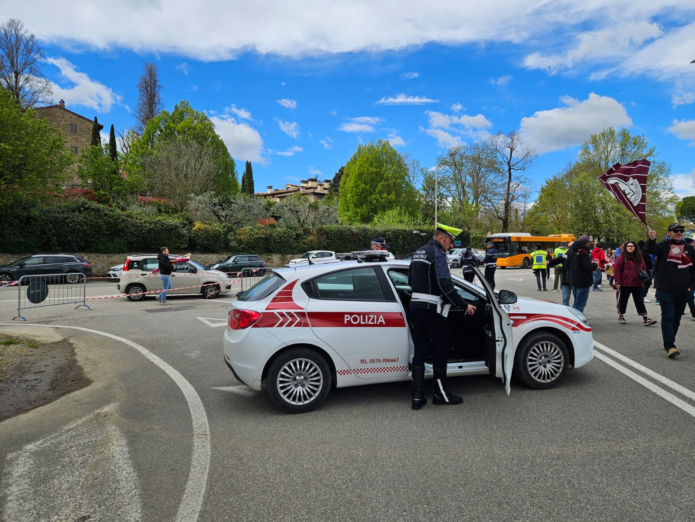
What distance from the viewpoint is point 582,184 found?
4628cm

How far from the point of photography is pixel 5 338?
847 cm

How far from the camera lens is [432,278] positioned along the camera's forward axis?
4555 mm

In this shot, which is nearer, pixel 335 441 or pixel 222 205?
pixel 335 441

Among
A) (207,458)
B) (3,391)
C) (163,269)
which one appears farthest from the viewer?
(163,269)

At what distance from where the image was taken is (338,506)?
2918 mm

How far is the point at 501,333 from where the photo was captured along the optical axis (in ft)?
15.1

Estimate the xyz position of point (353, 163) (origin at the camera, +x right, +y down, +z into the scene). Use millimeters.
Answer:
(701, -11598, 55188)

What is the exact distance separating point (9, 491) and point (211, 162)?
138ft

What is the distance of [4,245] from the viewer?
24250mm

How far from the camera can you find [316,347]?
4.56m

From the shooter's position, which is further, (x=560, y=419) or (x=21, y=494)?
(x=560, y=419)

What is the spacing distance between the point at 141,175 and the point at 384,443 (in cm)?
4431

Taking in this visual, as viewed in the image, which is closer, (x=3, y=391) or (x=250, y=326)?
(x=250, y=326)

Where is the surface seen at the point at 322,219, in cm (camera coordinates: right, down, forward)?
(-218, -373, 4112)

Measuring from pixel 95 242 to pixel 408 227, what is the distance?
2805cm

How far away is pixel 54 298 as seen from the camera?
13.7m

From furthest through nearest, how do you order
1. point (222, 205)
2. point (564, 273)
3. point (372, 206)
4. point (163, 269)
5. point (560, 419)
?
point (372, 206) → point (222, 205) → point (163, 269) → point (564, 273) → point (560, 419)

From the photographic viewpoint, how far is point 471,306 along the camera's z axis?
4.47 m

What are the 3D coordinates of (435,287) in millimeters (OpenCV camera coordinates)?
(867, 259, 4551)

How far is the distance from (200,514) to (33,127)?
2844cm

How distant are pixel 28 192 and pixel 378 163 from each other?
36.0 metres

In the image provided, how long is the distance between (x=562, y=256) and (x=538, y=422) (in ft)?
27.3
